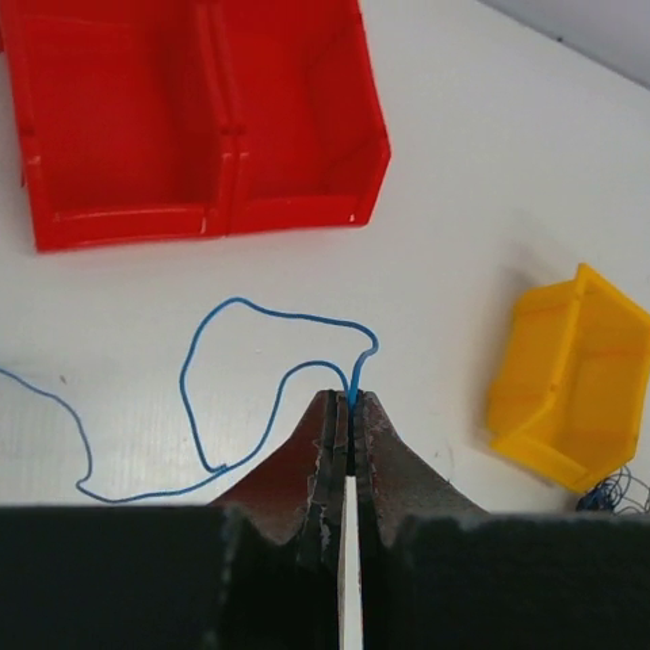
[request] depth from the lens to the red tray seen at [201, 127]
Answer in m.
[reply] Estimated at 0.388 metres.
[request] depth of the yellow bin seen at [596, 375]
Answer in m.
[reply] Estimated at 0.585 metres.
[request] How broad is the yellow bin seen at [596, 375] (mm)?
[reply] I'd put it at 132 millimetres.
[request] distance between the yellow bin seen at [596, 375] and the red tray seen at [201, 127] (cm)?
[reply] I'd say 43.3 centimetres.
